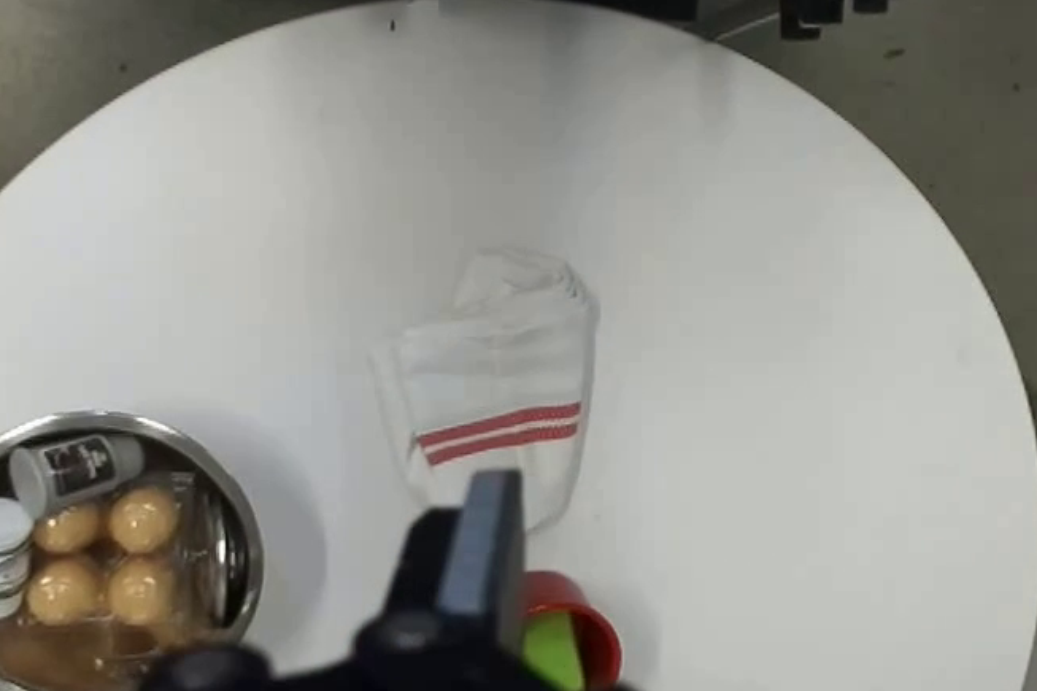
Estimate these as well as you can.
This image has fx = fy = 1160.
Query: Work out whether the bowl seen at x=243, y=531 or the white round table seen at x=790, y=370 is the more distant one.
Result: the white round table
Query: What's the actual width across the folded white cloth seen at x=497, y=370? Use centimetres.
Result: around 15.8 cm
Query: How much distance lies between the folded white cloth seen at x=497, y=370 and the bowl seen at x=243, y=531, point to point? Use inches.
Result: around 8.2 in
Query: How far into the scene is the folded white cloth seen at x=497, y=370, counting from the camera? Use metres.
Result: around 0.852 m
